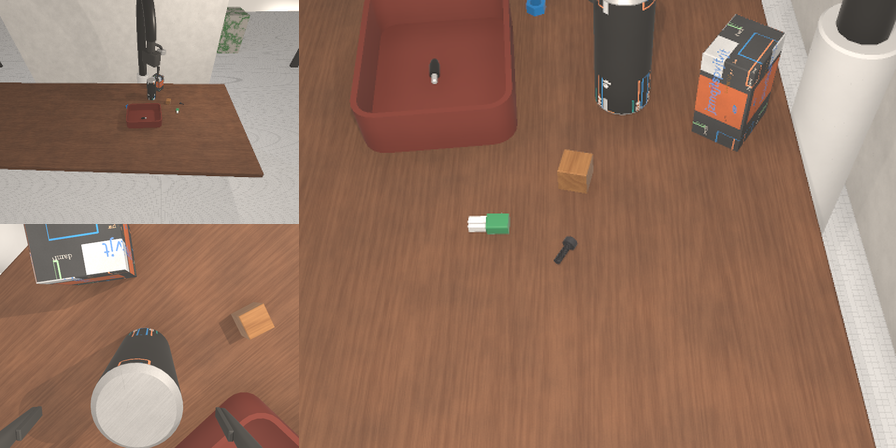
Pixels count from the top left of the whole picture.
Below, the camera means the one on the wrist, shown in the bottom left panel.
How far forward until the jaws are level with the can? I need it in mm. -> The can is 8 mm ahead.
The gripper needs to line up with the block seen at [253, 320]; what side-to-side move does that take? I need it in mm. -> 108 mm to the right, roughly.
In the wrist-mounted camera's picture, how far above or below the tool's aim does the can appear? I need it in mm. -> Just 7 mm up.
